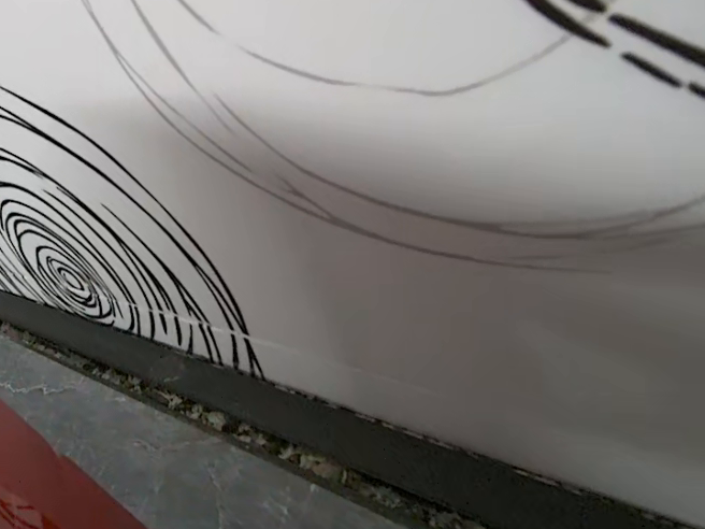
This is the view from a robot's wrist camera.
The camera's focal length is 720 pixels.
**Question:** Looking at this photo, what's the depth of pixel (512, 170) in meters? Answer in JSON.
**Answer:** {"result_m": 0.22}

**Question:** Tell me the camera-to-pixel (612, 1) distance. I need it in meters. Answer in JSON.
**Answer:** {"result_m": 0.17}

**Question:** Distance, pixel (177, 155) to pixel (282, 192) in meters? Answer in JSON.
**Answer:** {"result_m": 0.05}

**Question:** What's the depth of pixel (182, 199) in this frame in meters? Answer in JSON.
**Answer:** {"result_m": 0.31}

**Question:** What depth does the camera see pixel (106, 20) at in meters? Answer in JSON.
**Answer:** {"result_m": 0.23}

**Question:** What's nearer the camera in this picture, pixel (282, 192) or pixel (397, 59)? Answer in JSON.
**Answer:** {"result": "pixel (397, 59)"}

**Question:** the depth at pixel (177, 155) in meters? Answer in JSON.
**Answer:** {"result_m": 0.28}

